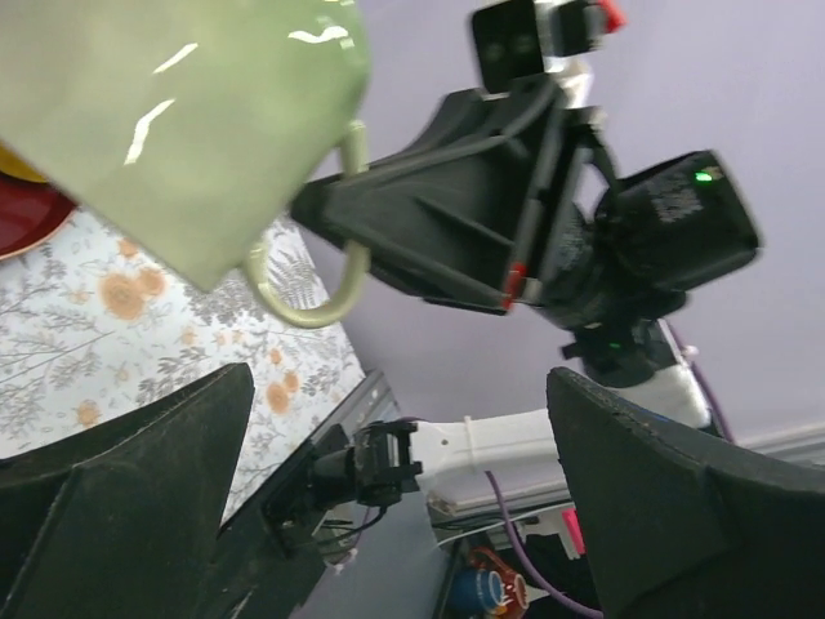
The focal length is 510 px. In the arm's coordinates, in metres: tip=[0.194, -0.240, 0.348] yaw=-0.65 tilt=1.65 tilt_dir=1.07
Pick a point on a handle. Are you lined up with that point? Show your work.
Handle: at (342, 302)
Spot straight below the gripper: left of the image
Offset right in the image: about -0.012 m (as if seen from straight overhead; perspective puts the point's pixel right of the landing spot)
Offset up in the image: about 0.030 m
Image right, in the arm's axes = (cos(yaw), sin(yaw)) = (cos(-0.65), sin(-0.65)) = (0.796, -0.605)
Image up, in the arm's axes = (-sin(yaw), cos(yaw)) = (0.605, 0.796)
Move = offset right * image right + offset up * image up = -0.012 * (0.796, -0.605) + 0.030 * (0.605, 0.796) = (0.009, 0.031) m
New position = tip + move = (0.194, -0.240) + (0.009, 0.031) = (0.203, -0.209) m
Distance to move = sqrt(0.009^2 + 0.031^2) = 0.032 m
Lined up (within 0.02 m)? 0.032 >= 0.02, so no
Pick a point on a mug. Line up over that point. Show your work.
Mug: at (182, 116)
Spot straight below the gripper: left of the image
Offset right in the image: about -0.086 m (as if seen from straight overhead; perspective puts the point's pixel right of the landing spot)
Offset up in the image: about 0.001 m
Image right, in the arm's axes = (cos(yaw), sin(yaw)) = (cos(-0.65), sin(-0.65)) = (0.796, -0.605)
Image up, in the arm's axes = (-sin(yaw), cos(yaw)) = (0.605, 0.796)
Move = offset right * image right + offset up * image up = -0.086 * (0.796, -0.605) + 0.001 * (0.605, 0.796) = (-0.068, 0.053) m
New position = tip + move = (0.194, -0.240) + (-0.068, 0.053) = (0.126, -0.187) m
Distance to move = sqrt((-0.068)^2 + 0.053^2) = 0.086 m
Lined up already (within 0.02 m)? 0.086 >= 0.02, so no
